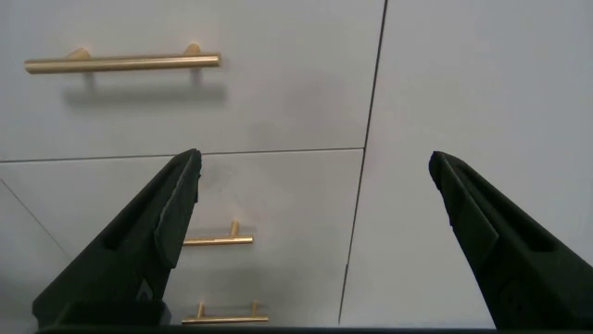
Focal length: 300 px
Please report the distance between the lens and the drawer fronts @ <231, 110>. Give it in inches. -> Around 12.0 in.
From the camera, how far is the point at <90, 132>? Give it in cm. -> About 30.6 cm.
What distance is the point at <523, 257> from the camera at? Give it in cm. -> The depth is 7.3 cm.
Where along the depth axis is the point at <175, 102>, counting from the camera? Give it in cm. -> Roughly 29.3 cm.
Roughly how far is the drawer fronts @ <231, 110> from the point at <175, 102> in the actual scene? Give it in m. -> Close to 0.053 m.
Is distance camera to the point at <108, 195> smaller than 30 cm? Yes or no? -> no
